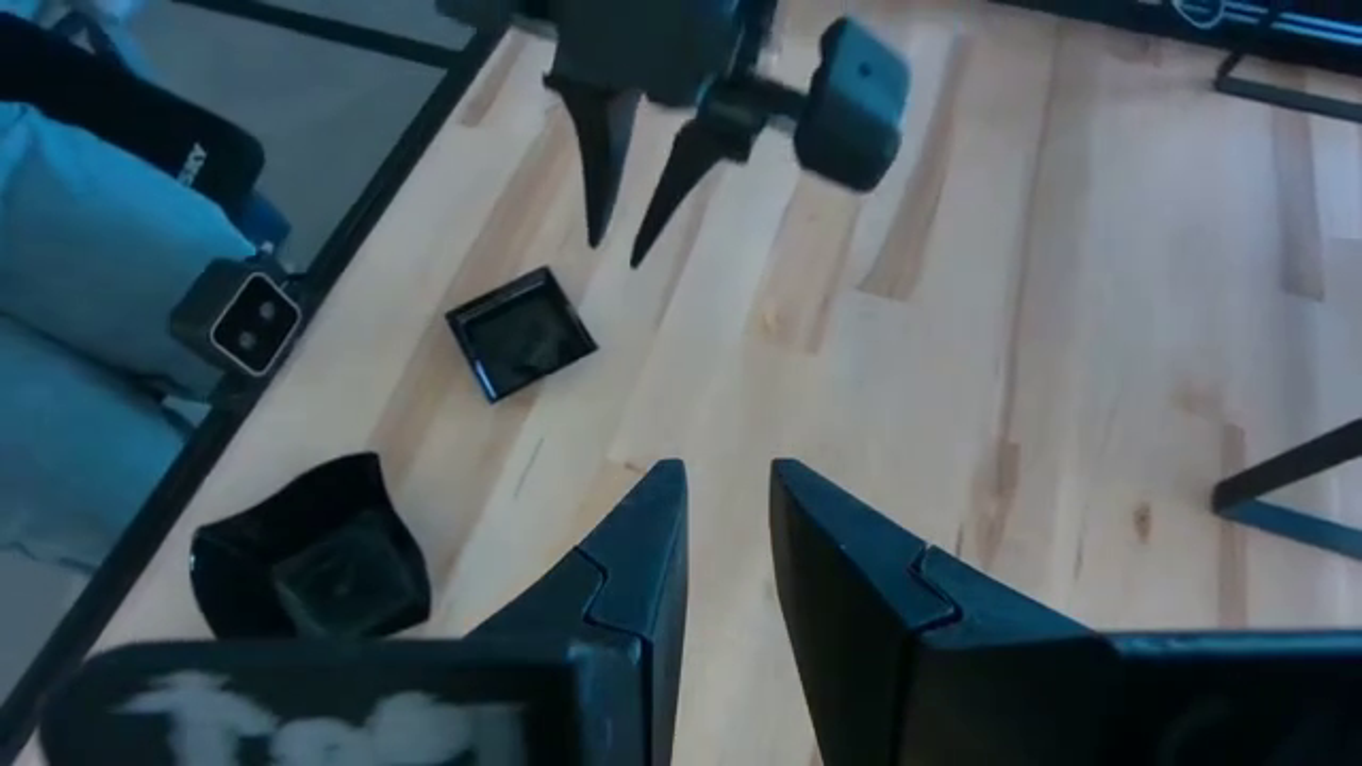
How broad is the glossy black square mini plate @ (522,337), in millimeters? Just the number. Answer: 61
